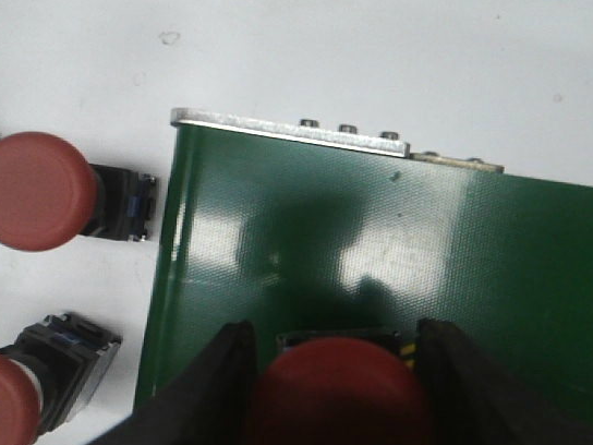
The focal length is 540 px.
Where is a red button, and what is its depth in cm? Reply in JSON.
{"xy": [41, 189], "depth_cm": 16.9}
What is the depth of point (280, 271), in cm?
17.9
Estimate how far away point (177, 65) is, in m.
0.246
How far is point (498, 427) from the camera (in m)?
0.072
